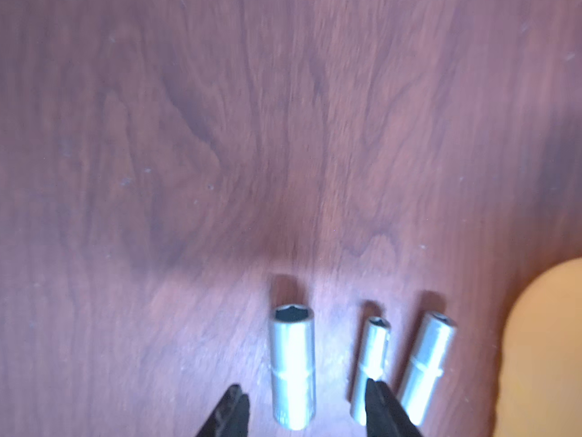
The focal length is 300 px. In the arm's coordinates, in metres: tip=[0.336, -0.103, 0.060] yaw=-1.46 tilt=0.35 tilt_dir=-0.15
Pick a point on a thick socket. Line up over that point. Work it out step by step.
Thick socket: pixel (291, 364)
Spot straight below the gripper: (305, 335)
Error right in the image ~ -0.005 m
Error up in the image ~ -0.011 m
Image right, in the arm's axes = (cos(yaw), sin(yaw)) = (cos(-1.46), sin(-1.46)) = (0.111, -0.994)
Image up, in the arm's axes = (-sin(yaw), cos(yaw)) = (0.994, 0.111)
Move = error right * image right + error up * image up = -0.005 * (0.111, -0.994) + (-0.011) * (0.994, 0.111) = (-0.011, 0.004) m
Target = tip + move = (0.336, -0.103) + (-0.011, 0.004) = (0.325, -0.099) m
Length of the move = sqrt((-0.011)**2 + 0.004**2) = 0.012 m
Lined up before moving (within 0.02 m)? 0.012 < 0.02, so yes
